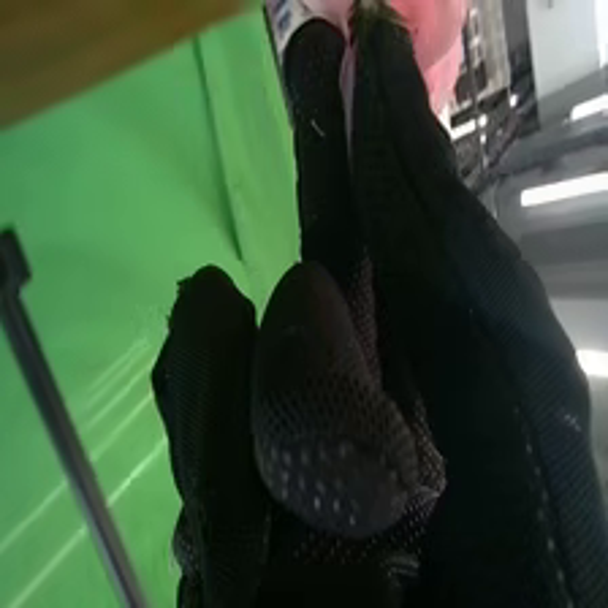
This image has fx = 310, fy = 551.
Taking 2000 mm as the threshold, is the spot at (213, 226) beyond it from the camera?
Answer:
no
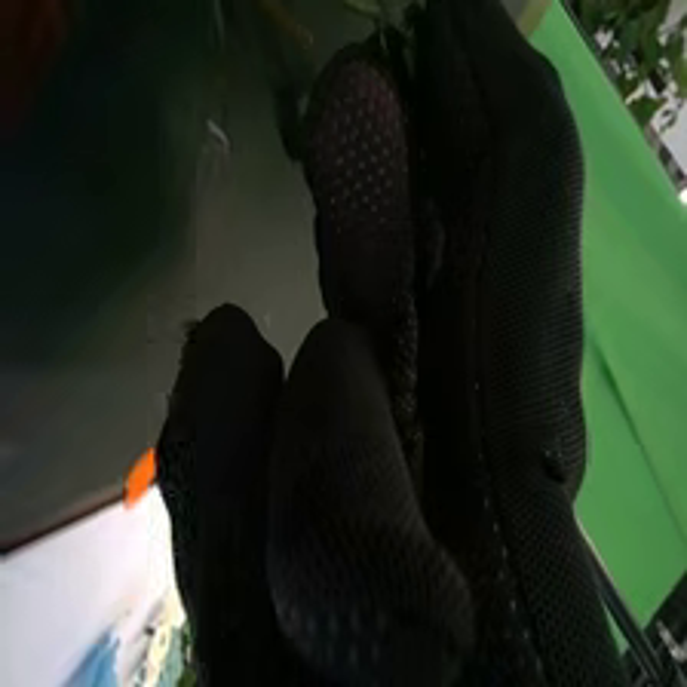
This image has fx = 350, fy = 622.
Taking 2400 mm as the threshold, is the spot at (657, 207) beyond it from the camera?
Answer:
no
